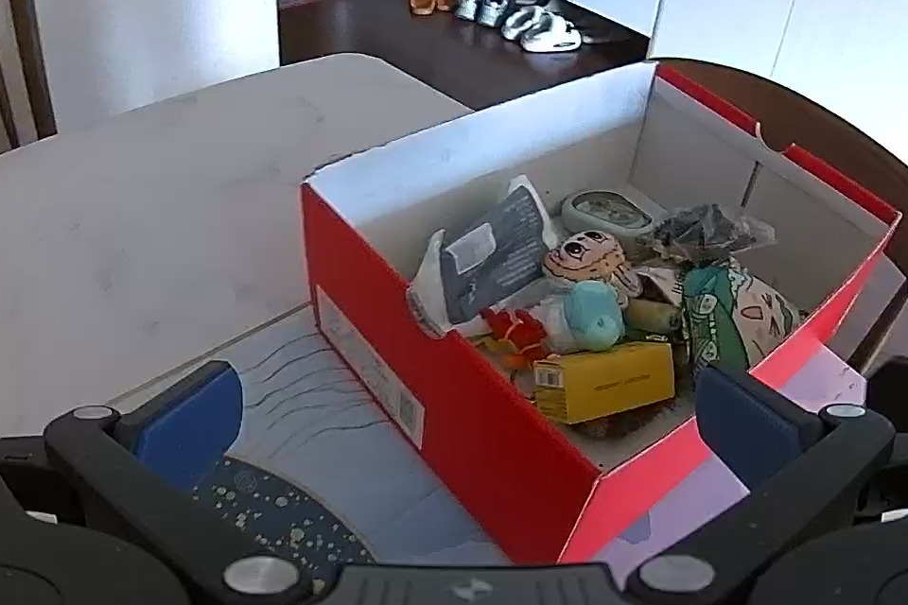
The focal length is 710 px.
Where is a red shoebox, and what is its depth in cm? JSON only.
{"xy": [441, 401], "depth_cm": 29.8}
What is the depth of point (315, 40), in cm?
241.6
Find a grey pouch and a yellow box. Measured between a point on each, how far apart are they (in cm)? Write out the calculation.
Grey pouch: pixel (493, 250), depth ≈ 39.0 cm
Yellow box: pixel (606, 382), depth ≈ 34.0 cm
Offset across the image ≈ 8.4 cm
Depth offset = 39.0 - 34.0 = 5.0 cm
Total distance = sqrt(offset across the image^2 + depth offset^2) = sqrt(8.4^2 + 5.0^2) = 9.8 cm
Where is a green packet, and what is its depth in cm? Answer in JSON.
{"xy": [724, 316], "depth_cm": 36.3}
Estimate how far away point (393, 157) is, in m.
0.375
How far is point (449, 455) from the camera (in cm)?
31.1
